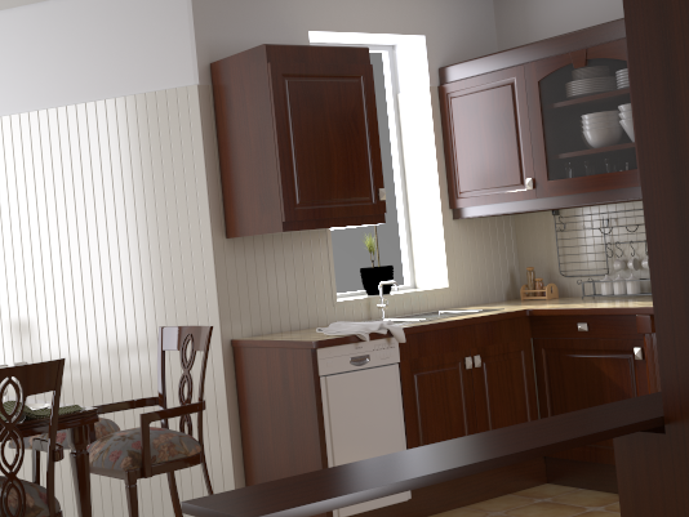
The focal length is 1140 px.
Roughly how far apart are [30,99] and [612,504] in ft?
10.4

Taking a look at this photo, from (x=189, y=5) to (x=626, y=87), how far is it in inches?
75.5

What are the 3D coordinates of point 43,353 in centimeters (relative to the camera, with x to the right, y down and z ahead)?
(-141, 45, 528)

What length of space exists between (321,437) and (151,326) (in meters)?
1.02

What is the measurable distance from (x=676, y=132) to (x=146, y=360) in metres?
3.38

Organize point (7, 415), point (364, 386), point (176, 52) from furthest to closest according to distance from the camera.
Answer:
point (176, 52)
point (364, 386)
point (7, 415)

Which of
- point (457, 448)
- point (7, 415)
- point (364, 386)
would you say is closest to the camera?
point (457, 448)

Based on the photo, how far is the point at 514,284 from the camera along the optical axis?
6.10m

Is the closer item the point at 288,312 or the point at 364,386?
the point at 364,386

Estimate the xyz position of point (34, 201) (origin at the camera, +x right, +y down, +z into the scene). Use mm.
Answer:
(-1455, -266, 5257)

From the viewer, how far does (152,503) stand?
5.11 metres

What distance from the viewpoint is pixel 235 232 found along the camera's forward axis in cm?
494

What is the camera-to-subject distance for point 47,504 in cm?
312

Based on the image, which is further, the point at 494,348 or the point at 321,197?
the point at 494,348

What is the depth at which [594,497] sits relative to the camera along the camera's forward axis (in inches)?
198

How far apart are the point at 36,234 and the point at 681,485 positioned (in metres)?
3.73

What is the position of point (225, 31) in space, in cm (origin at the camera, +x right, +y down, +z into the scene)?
(-53, -102, 506)

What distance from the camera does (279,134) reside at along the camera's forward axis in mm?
4653

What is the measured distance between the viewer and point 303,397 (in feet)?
15.1

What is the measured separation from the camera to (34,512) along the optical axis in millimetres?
3083

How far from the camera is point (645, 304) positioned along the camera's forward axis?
4.87 metres

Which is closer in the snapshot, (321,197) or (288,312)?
(321,197)

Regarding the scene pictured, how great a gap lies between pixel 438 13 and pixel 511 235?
1.22 meters
